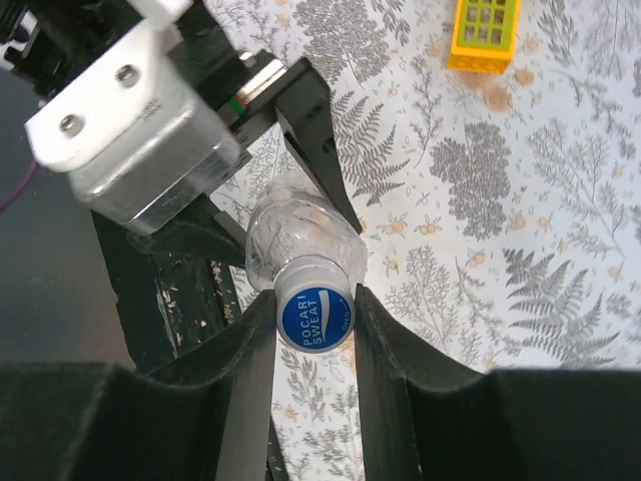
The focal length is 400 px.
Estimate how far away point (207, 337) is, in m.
0.451
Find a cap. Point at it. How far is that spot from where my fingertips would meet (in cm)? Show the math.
Where the fingertips would meet: at (317, 295), depth ≈ 14.9 cm
Cap: at (303, 318), depth ≈ 10.8 cm
Ahead = object depth - fingertip depth = 10.8 - 14.9 = -4.1 cm
Right of the fingertips ≈ -0.3 cm
Down from the fingertips ≈ 0.1 cm
Distance = √(ahead² + right² + down²) = √((-4.1)² + (-0.3)² + 0.1²) = 4.1 cm
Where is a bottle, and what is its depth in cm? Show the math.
Pixel: (298, 235)
Edges: (259, 290), (355, 232)
Span in pixels = √((355 - 259)² + (290 - 232)²) = 112 px
Real span ≈ 5.6 cm
Depth = focal length · real span / span in pixels = 400 · 5.6 / 112 = 20.0 cm
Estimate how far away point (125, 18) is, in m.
0.162
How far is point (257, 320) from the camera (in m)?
0.107
